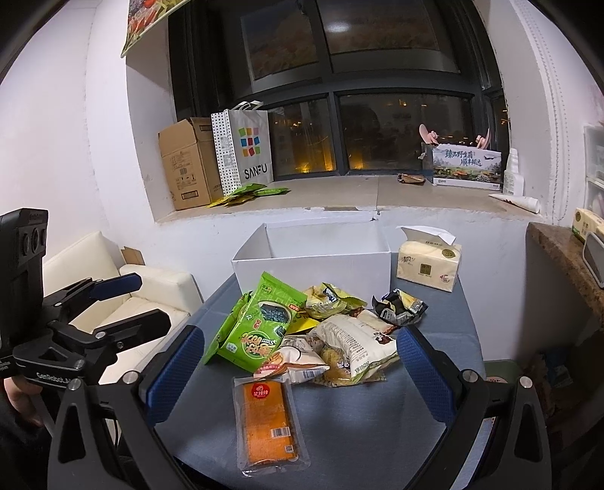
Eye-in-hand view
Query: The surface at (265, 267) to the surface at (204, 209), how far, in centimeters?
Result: approx 60.4cm
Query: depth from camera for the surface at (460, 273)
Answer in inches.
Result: Looks like 21.3in.
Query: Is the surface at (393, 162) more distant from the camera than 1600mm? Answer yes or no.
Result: No.
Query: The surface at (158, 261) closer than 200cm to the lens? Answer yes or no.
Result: Yes.
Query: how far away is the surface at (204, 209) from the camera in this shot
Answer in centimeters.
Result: Maybe 86.9cm.
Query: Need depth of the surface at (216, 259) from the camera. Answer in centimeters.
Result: Around 84.5cm.
